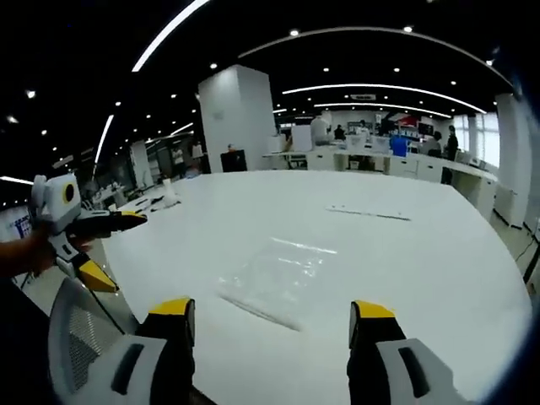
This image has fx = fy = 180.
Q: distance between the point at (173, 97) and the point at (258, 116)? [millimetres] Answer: 2308 millimetres
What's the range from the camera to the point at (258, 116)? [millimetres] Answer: 2716 millimetres
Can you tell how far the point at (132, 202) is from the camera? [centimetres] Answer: 116.3 centimetres
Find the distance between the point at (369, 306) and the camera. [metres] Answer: 0.084 metres
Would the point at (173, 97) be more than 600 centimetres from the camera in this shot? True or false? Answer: false
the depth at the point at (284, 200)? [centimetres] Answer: 70.6 centimetres
